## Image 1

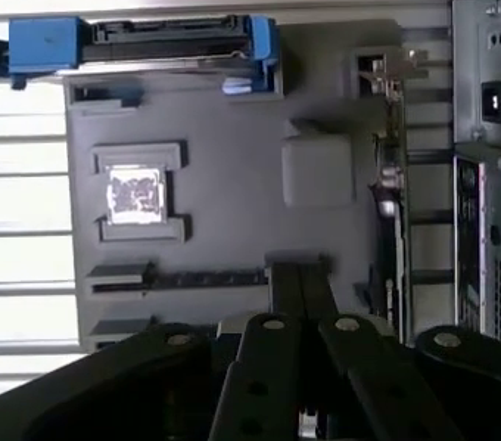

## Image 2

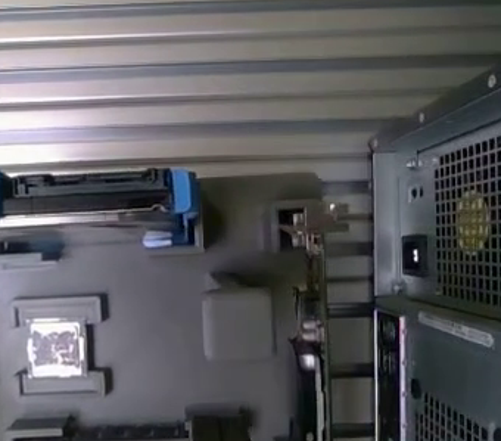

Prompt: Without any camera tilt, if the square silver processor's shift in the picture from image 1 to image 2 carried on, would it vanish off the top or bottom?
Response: bottom

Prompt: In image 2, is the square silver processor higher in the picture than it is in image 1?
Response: no

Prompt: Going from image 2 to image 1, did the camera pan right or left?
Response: left

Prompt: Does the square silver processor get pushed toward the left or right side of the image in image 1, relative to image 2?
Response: right

